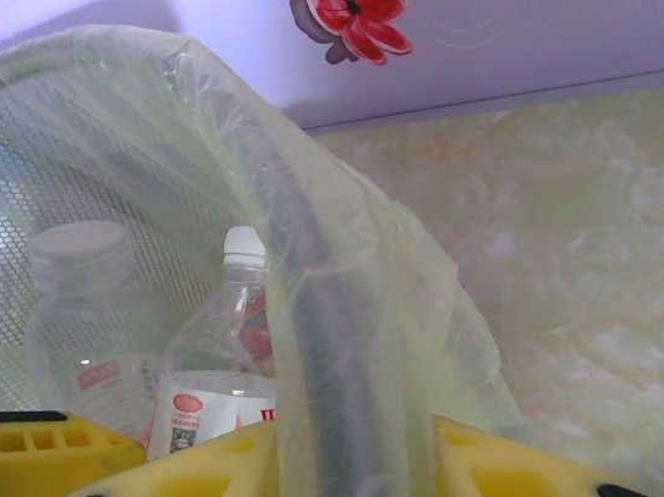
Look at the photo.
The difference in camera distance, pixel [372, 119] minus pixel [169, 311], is 205 millimeters.
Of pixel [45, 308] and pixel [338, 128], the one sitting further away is pixel [338, 128].
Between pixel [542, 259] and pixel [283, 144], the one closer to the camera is pixel [283, 144].
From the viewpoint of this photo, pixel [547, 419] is 293 millimeters away.
